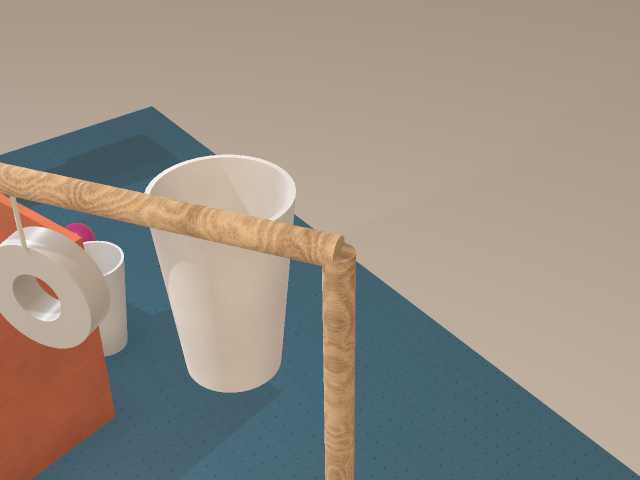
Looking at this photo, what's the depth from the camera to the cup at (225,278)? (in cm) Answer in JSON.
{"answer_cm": 48.9}
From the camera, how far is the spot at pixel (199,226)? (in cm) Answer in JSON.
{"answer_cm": 45.8}
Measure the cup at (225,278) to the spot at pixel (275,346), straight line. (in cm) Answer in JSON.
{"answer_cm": 7.0}
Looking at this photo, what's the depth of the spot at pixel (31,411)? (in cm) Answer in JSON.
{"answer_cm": 89.1}
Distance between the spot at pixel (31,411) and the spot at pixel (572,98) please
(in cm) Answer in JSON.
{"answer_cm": 233.0}
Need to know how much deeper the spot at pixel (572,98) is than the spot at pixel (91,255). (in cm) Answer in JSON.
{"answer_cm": 185.9}
